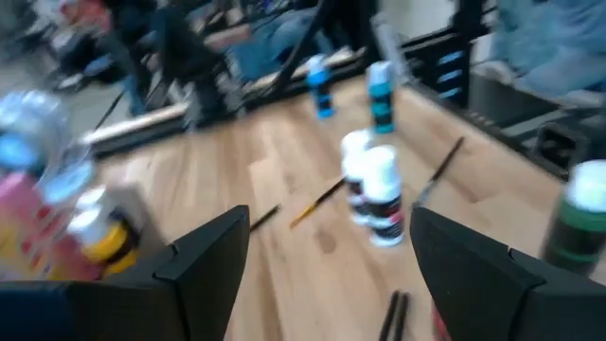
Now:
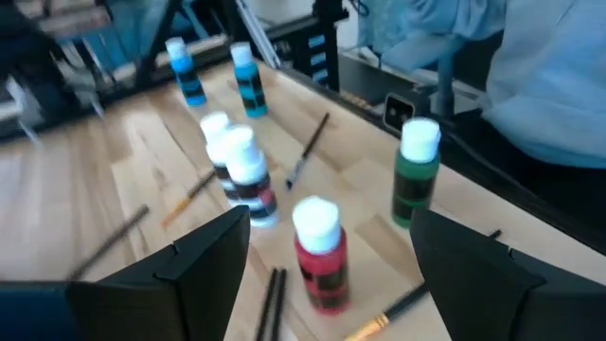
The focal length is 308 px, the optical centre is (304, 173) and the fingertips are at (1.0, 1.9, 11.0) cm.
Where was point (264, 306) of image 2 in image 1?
[384, 330]
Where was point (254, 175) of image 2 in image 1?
[389, 195]
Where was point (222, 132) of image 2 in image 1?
[362, 150]
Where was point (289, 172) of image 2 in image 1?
[416, 194]
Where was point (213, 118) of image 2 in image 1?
[354, 136]
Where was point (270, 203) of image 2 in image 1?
[399, 224]
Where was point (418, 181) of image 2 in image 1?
[585, 232]
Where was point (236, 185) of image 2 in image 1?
[365, 201]
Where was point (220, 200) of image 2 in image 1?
[343, 212]
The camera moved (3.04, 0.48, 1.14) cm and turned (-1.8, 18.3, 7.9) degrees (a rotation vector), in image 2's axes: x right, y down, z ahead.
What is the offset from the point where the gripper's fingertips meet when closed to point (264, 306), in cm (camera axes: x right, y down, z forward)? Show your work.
Match in image 1: (384, 330)
Lens distortion: small
Corrected for the turn = (384, 330) rotated by (1.8, -18.3, -7.9) degrees = (303, 307)
Parallax in x = 303 − 264 = 39 px
Pixels from centre = 303 − 304 = -1 px
Depth = (focal length × move right − pixels from centre × move ahead) / parallax = (308 × 3.04 − (-1) × 1.14) / 39 = (936.32 − (-1.14)) / 39 = 937.46 / 39 = 24.0 cm
Right of the camera ≈ -3.2 cm
Down from the camera ≈ 10.5 cm
Offset = (right, down, depth) − fingertips = (-3.2, 10.5, 24.0) − (1.0, 1.9, 11.0) = (-4.2, 8.6, 13.0) cm
If I closed now, would that point be between the fingertips? no
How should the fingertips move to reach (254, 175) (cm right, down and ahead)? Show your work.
Match in image 1: (389, 195)
Lens distortion: small
Corrected for the turn = (389, 195) rotated by (1.8, -18.3, -7.9) degrees = (290, 180)
Parallax in x = 290 − 254 = 36 px
Pixels from centre = 290 − 304 = -14 px
Depth = (focal length × move right − pixels from centre × move ahead) / parallax = (308 × 3.04 − (-14) × 1.14) / 36 = (936.32 − (-15.96)) / 36 = 952.28 / 36 = 26.5 cm
Right of the camera = (x − centre x) × depth / focal length = (254 − 304) × 26.5 / 308 = -4.3 cm
Down from the camera = (y − centre y) × depth / focal length = (175 − 173) × 26.5 / 308 = 0.2 cm
Offset = (right, down, depth) − fingertips = (-4.3, 0.2, 26.5) − (1.0, 1.9, 11.0) = (-5.3, -1.7, 15.5) cm
If I closed now, would that point be between the fingertips? no
